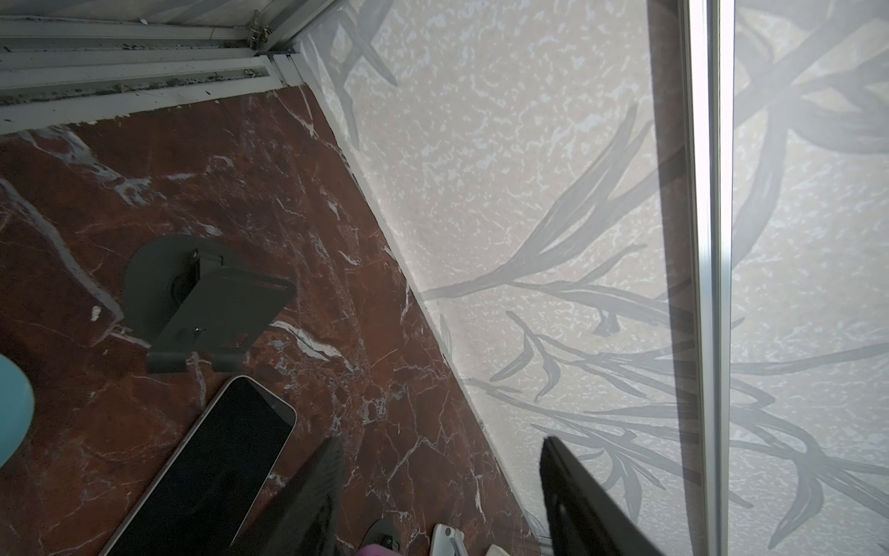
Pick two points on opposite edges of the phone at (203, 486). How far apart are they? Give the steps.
Real size: about 7.3 cm
Opposite edges: (168, 461), (245, 517)
Size in pixels = sqrt((245 - 168)^2 + (517 - 461)^2) = 95 px
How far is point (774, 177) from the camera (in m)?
0.320
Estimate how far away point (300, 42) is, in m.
0.390
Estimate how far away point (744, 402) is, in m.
0.469
